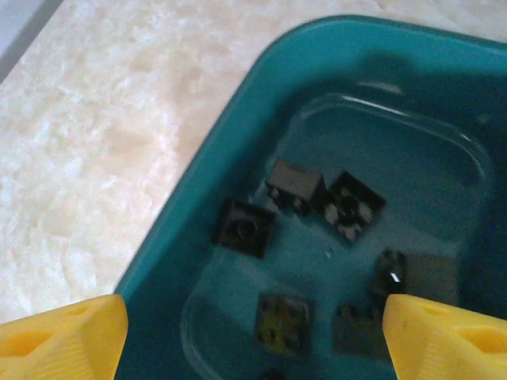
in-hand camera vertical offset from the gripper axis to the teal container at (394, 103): Up by 36 mm
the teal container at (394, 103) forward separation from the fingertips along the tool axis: 146 mm
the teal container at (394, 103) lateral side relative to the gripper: Right
